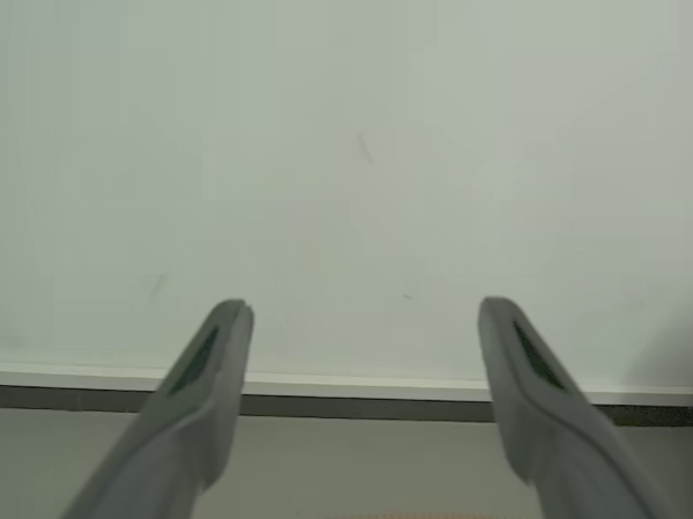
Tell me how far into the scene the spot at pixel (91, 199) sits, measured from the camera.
~570mm
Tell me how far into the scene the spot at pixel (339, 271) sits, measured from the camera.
~633mm
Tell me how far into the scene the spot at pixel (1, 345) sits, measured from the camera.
~658mm
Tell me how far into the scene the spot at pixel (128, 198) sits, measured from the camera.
~571mm
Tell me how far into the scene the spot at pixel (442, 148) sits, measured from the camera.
~564mm
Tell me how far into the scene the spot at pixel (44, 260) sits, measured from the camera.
~602mm
